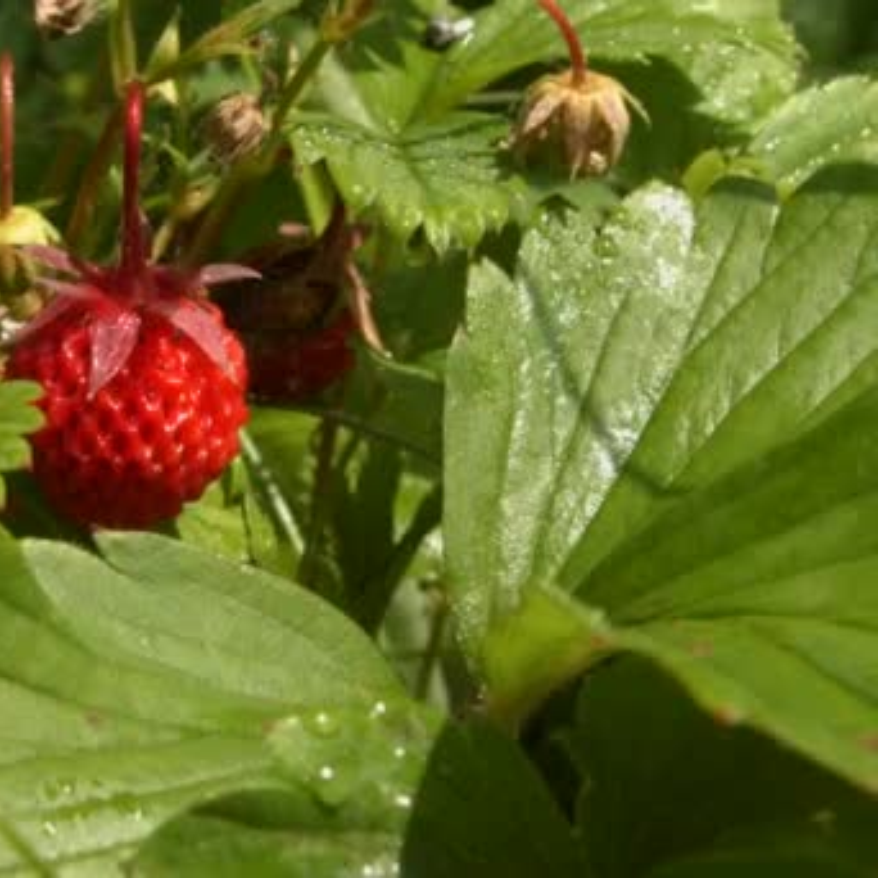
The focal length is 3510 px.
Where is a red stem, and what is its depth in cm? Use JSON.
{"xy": [134, 186], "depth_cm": 19.3}
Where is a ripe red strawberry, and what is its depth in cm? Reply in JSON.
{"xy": [129, 373], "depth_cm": 19.3}
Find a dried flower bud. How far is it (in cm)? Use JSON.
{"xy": [576, 121], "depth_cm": 20.6}
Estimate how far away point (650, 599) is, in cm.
17.8
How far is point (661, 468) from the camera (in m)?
0.185
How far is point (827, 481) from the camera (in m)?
0.175
